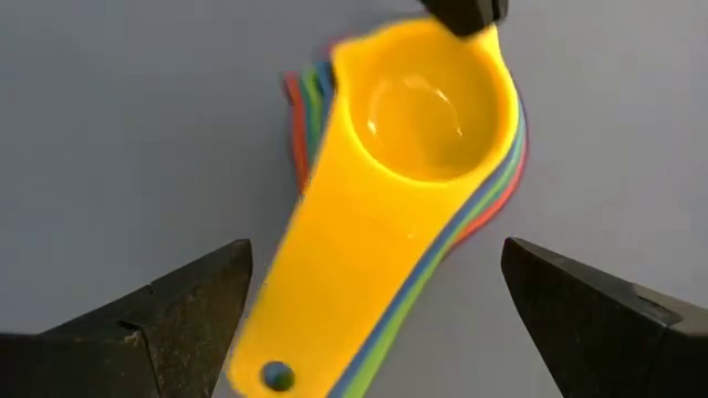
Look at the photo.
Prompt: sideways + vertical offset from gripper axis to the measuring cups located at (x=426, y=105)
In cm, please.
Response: Right by 1.2 centimeters; up by 4.4 centimeters

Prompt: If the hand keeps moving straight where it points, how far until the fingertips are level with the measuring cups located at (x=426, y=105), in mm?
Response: 18 millimeters

